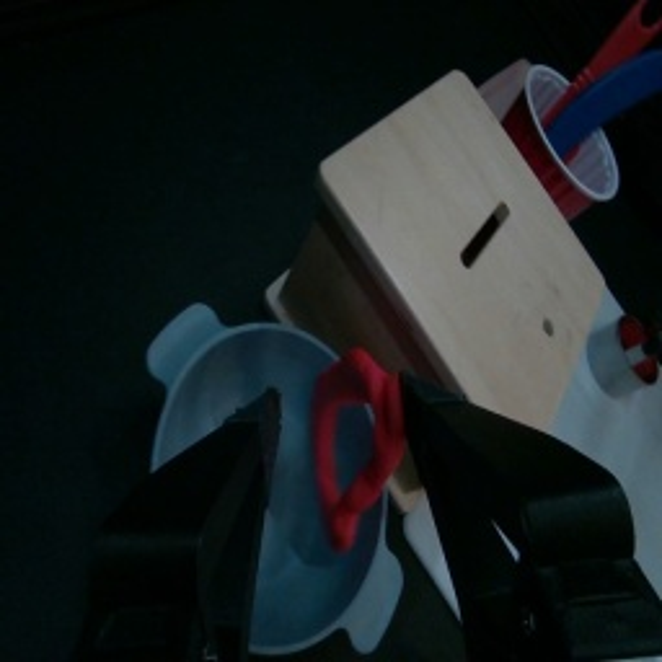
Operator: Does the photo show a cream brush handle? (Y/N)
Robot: N
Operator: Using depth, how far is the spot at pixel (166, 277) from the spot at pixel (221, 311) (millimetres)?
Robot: About 43 mm
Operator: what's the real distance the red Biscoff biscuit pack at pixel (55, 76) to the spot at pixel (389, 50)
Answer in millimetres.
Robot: Not in the image
